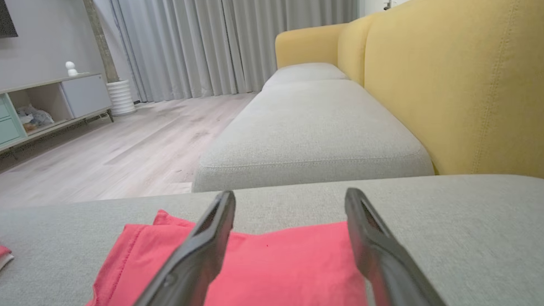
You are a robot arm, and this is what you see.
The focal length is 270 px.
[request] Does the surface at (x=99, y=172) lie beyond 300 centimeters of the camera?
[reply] No
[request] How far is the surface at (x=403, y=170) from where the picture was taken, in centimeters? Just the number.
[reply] 56.6
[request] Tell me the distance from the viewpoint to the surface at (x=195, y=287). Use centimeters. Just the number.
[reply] 6.6
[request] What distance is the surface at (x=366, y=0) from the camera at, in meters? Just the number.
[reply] 2.704
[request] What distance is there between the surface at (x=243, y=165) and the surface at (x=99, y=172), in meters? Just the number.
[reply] 1.354
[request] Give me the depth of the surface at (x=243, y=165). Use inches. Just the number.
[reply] 24.4
